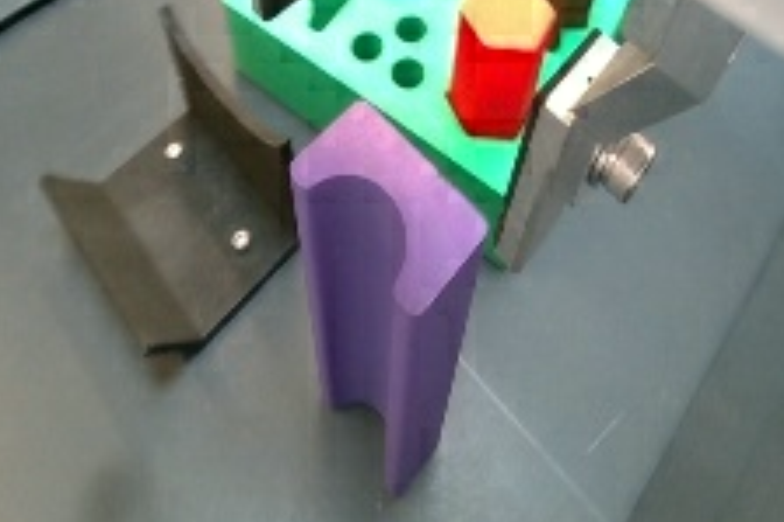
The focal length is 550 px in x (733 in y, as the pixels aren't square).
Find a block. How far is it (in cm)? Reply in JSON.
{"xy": [390, 250], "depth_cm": 19.5}
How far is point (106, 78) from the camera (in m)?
0.416
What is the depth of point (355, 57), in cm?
35.0
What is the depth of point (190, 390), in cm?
30.5
